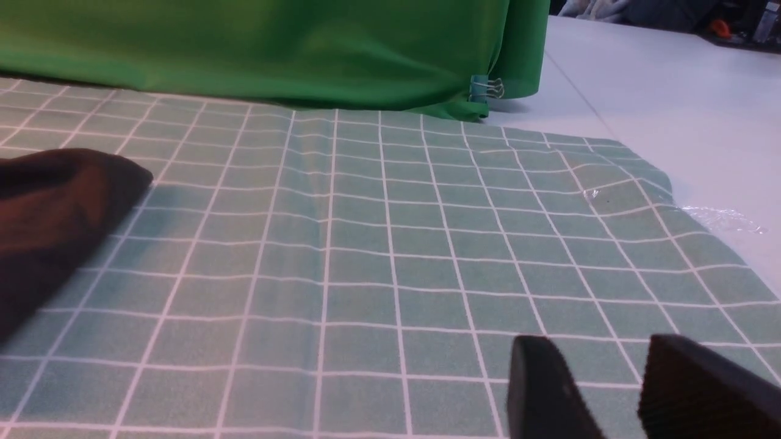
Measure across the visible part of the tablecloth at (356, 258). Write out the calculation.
Actual span ≈ 51.1 cm
Edge pixels: (94, 258), (741, 258)
Span in pixels = 741 − 94 = 647 px
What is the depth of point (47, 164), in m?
0.405
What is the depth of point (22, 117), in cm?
53.0
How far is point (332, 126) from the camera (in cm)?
61.6
